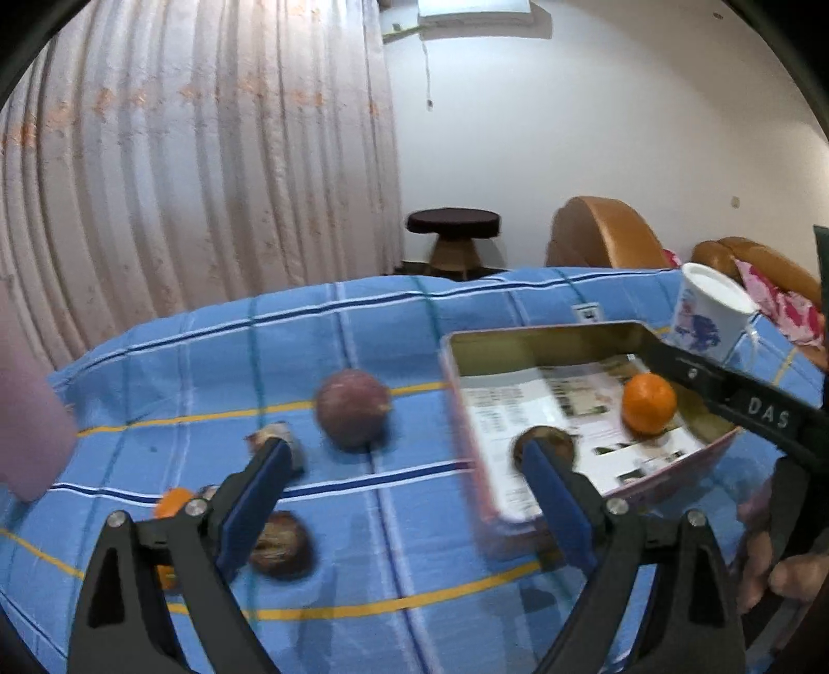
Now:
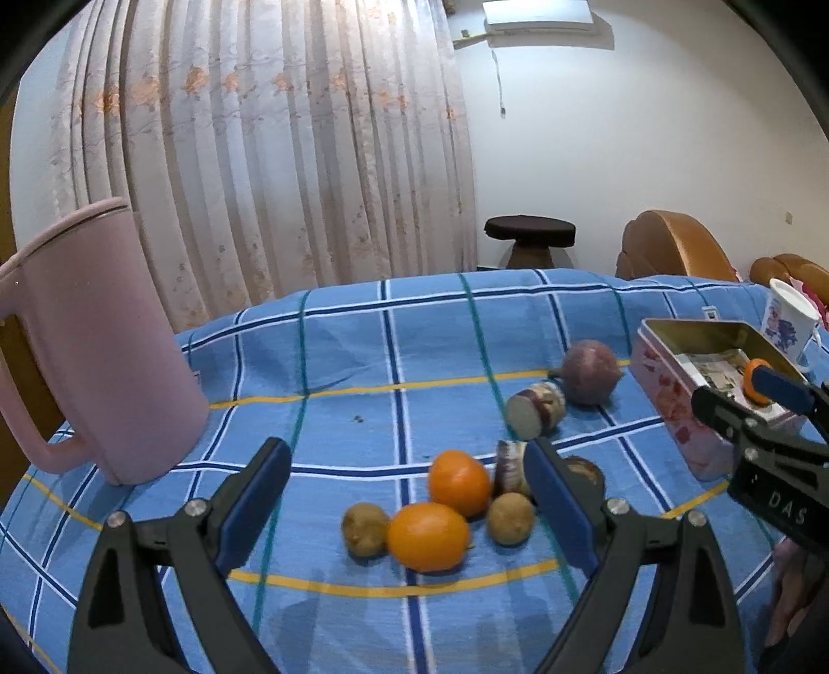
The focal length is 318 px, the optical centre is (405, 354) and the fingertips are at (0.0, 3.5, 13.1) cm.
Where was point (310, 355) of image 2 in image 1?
[131, 390]
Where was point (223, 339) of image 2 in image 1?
[84, 375]
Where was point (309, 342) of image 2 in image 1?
[131, 378]
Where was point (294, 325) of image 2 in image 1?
[121, 362]
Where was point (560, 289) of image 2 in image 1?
[353, 304]
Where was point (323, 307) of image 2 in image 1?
[141, 343]
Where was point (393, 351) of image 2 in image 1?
[184, 384]
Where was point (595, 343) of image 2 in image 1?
[351, 375]
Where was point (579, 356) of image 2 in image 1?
[324, 393]
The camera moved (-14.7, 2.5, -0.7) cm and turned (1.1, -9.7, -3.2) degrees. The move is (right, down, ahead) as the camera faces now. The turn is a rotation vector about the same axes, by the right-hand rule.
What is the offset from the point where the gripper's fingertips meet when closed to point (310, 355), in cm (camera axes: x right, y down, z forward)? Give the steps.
Same point in image 1: (131, 390)
Lens distortion: too large to triangulate
Depth by eye ≈ 27.3 cm
Right of the camera ≈ -8.4 cm
Down from the camera ≈ 0.1 cm
Offset = (right, down, depth) − fingertips = (-8.4, 0.1, 27.3) − (0.0, 3.5, 13.1) = (-8.4, -3.4, 14.2) cm
Between the fingers? no
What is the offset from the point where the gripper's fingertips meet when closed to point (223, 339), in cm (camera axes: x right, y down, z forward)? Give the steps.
Same point in image 1: (84, 375)
Lens distortion: too large to triangulate
Depth by eye ≈ 29.3 cm
Right of the camera ≈ -19.0 cm
Down from the camera ≈ -1.6 cm
Offset = (right, down, depth) − fingertips = (-19.0, -1.6, 29.3) − (0.0, 3.5, 13.1) = (-19.0, -5.1, 16.2) cm
Between the fingers? no
